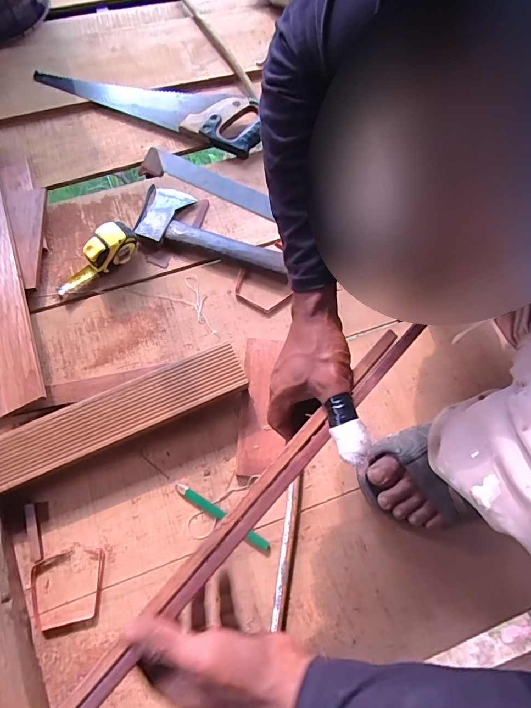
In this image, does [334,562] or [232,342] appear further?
[232,342]

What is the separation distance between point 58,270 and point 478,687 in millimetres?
667

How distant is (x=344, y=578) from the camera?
544 mm

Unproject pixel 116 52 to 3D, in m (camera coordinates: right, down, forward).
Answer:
(-0.304, -0.618, 0.736)

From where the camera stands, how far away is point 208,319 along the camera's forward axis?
616mm

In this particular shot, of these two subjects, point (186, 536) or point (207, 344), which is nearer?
point (186, 536)

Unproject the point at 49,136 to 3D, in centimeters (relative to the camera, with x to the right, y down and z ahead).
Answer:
(-40.1, -40.6, 67.8)

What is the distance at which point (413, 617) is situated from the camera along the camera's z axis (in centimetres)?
54.2

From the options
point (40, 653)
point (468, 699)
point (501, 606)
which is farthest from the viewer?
point (501, 606)

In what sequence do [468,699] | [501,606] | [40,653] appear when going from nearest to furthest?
[468,699]
[40,653]
[501,606]

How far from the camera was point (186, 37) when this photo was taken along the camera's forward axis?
763 mm

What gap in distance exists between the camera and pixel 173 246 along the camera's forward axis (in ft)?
2.070

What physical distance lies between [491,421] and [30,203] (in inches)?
27.41

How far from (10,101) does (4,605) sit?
2.695ft

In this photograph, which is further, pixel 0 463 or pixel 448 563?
pixel 448 563

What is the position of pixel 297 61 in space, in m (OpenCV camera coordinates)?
(0.026, -0.234, 0.299)

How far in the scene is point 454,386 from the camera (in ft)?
2.068

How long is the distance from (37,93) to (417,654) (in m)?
1.069

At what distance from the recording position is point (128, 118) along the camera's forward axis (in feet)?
2.318

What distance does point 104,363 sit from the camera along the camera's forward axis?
0.586 m

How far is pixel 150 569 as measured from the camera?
1.718 feet

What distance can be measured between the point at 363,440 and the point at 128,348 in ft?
1.261

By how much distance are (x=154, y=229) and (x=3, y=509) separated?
0.443 m
